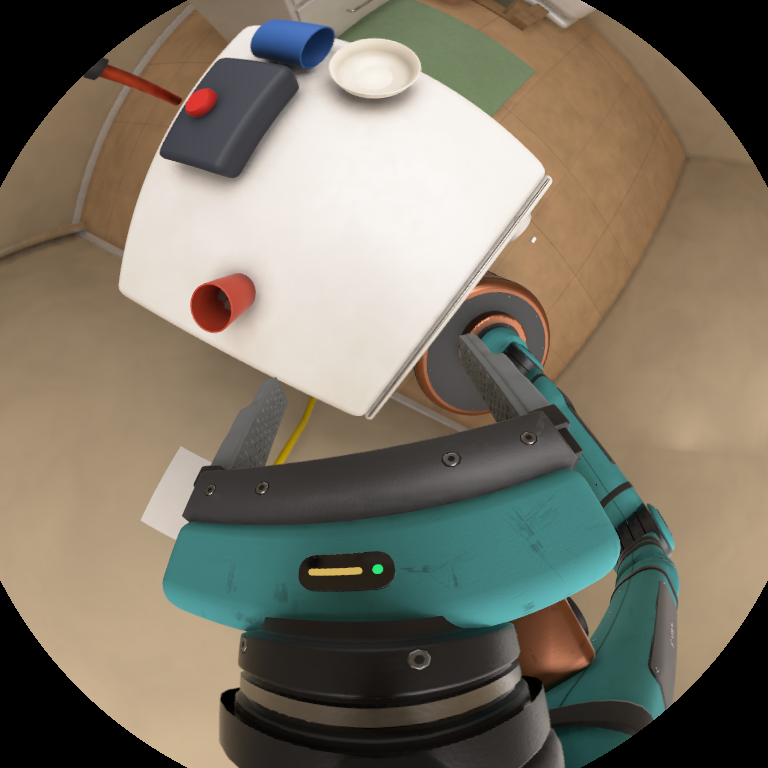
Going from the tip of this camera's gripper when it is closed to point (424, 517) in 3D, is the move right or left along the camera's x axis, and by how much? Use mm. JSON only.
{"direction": "right", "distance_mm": 18}

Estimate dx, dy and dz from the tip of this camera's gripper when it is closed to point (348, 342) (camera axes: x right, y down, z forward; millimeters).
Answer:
(-48, -59, 264)

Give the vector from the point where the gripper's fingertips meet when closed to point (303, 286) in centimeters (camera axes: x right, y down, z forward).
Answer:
(-11.2, -13.9, 20.8)

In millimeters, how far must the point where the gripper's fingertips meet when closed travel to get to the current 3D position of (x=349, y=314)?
262

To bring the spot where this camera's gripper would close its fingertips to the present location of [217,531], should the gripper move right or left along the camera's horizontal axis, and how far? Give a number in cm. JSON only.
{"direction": "left", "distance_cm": 3.3}

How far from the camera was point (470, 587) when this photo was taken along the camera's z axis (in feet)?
0.107

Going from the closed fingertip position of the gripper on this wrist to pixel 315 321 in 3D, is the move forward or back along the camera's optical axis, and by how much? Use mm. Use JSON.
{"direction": "forward", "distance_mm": 240}

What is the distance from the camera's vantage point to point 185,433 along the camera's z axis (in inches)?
22.65

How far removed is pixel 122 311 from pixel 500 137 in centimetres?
133.1

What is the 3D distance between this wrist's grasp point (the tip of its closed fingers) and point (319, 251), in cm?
27.2

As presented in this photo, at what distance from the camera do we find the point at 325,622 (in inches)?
1.10

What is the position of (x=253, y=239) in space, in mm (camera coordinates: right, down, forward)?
(-194, -215, 312)

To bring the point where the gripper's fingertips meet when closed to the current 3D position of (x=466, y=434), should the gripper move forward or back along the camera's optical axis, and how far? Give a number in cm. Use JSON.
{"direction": "back", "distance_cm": 8.8}

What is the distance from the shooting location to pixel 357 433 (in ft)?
3.440

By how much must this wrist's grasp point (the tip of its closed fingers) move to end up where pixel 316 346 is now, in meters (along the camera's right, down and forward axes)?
(-0.102, -0.054, 0.263)

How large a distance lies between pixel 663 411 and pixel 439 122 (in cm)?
153.7

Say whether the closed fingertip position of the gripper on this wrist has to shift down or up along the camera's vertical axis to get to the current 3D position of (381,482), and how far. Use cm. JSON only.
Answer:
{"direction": "down", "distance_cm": 3.1}

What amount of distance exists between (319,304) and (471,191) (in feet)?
0.954

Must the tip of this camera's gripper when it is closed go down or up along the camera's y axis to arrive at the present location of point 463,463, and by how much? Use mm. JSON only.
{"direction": "down", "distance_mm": 27}

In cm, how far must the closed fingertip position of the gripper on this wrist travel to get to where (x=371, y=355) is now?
28.2
